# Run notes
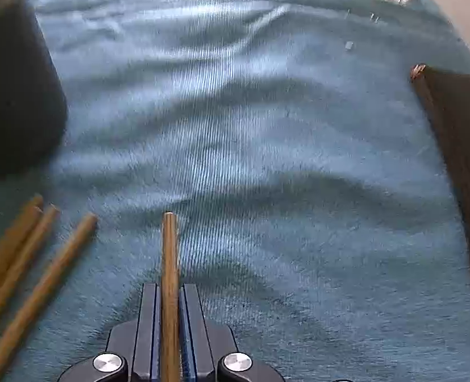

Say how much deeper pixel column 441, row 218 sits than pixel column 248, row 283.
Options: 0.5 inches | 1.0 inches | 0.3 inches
1.0 inches

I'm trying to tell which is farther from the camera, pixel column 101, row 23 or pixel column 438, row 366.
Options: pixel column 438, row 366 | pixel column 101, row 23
pixel column 101, row 23

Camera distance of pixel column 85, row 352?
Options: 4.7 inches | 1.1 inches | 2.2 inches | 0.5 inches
4.7 inches

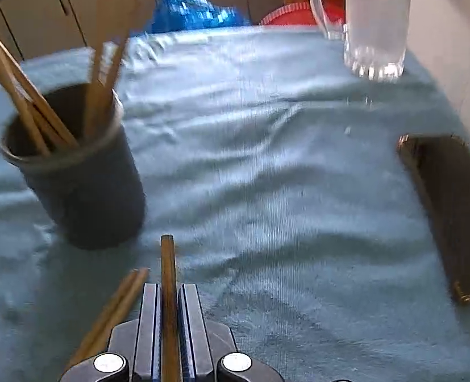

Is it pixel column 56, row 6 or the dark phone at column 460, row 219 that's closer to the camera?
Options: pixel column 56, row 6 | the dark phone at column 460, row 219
the dark phone at column 460, row 219

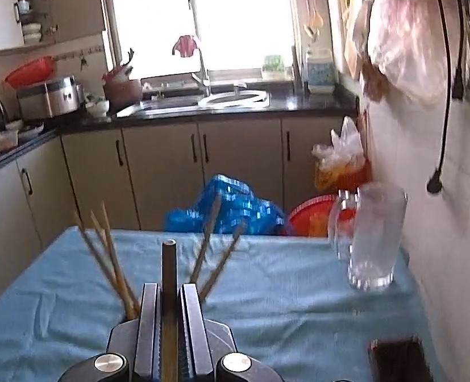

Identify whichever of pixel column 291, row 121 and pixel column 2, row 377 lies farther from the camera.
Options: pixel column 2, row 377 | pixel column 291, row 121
pixel column 291, row 121

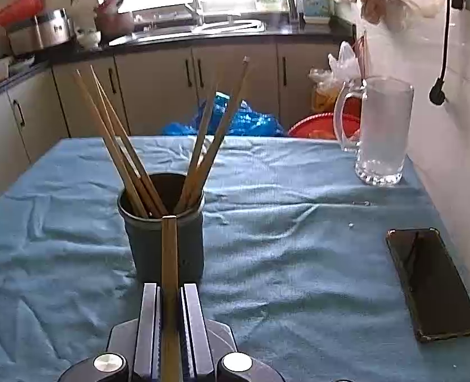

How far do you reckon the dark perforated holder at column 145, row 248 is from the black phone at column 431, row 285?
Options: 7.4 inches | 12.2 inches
12.2 inches

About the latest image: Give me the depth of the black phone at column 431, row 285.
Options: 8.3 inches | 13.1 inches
13.1 inches

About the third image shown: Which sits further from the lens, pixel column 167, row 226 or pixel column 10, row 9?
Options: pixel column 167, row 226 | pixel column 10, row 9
pixel column 10, row 9

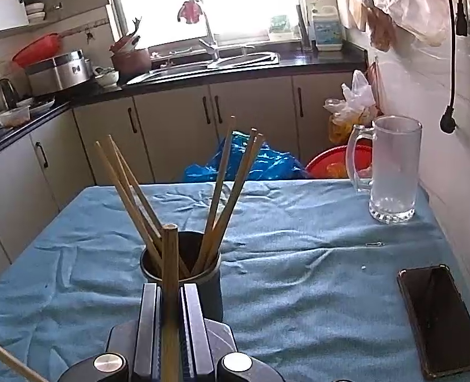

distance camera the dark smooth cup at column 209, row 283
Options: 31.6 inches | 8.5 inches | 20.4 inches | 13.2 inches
13.2 inches

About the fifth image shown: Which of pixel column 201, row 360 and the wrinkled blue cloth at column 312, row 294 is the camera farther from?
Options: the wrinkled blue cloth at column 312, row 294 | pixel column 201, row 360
the wrinkled blue cloth at column 312, row 294

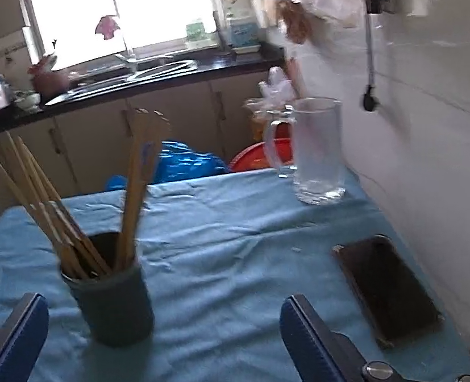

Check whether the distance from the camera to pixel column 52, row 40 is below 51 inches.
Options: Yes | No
No

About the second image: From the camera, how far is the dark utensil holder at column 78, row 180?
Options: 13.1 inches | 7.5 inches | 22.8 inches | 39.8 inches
7.5 inches

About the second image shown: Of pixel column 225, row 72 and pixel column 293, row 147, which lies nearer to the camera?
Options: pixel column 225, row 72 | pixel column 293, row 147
pixel column 293, row 147

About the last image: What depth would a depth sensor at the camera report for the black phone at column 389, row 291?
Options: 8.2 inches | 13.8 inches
13.8 inches

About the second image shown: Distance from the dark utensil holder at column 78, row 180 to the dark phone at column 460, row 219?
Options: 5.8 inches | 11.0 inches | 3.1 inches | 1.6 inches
11.0 inches

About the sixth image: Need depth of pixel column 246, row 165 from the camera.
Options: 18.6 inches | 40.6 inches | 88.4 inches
40.6 inches

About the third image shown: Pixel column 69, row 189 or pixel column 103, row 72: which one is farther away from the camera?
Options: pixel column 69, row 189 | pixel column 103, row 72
pixel column 103, row 72

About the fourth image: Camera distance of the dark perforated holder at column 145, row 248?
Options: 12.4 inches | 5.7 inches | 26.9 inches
12.4 inches

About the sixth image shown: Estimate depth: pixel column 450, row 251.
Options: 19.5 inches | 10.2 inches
19.5 inches

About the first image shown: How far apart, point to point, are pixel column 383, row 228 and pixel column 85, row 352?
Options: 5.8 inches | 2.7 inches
5.8 inches

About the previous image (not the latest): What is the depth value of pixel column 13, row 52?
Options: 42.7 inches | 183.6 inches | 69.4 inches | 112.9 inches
69.4 inches

